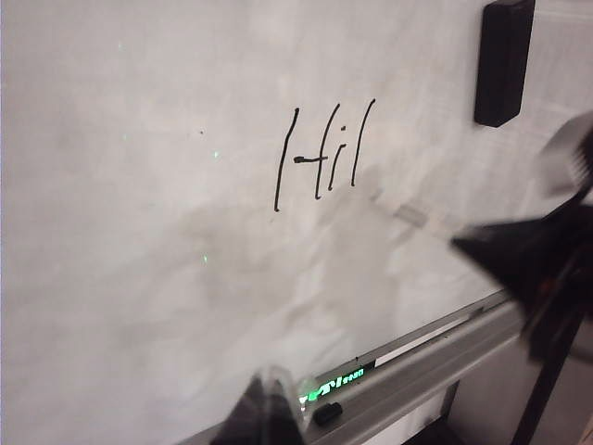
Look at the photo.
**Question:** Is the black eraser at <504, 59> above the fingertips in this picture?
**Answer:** Yes.

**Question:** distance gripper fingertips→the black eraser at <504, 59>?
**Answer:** Around 16.9 in to the black eraser at <504, 59>.

